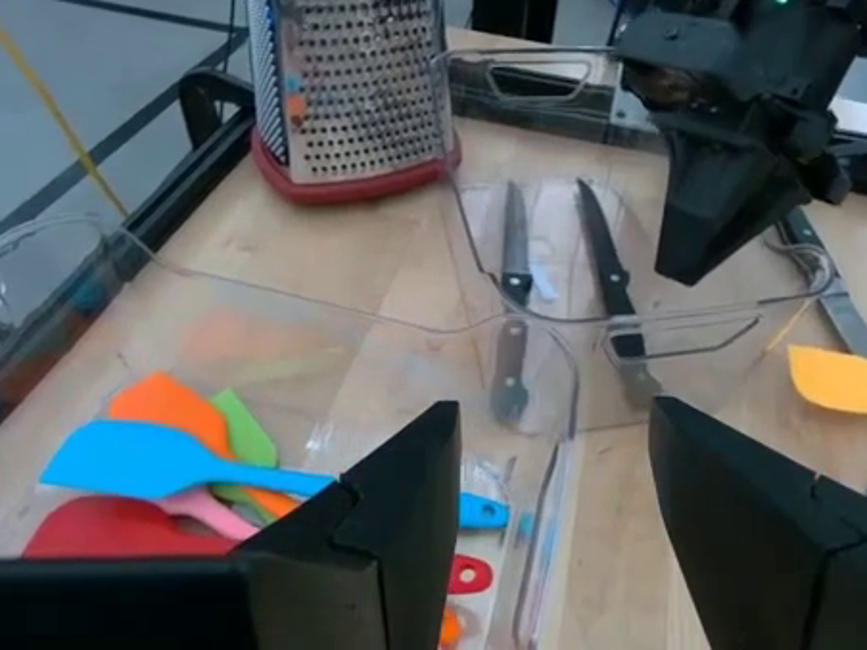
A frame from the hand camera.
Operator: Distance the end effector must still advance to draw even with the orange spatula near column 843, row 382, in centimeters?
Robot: The orange spatula near column 843, row 382 is 22.7 centimeters ahead.
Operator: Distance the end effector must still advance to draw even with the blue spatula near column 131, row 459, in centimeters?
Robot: The blue spatula near column 131, row 459 is 14.6 centimeters ahead.
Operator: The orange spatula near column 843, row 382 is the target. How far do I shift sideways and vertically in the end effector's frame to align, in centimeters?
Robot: Move the gripper 19.3 centimeters to the right and 10.6 centimeters down.
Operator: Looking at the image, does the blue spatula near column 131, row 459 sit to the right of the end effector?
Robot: No
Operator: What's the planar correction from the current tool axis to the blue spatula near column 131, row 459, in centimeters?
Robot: The alignment correction needed for the blue spatula near column 131, row 459 in the gripper's frame is 17.6 centimeters to the left and 10.5 centimeters down.
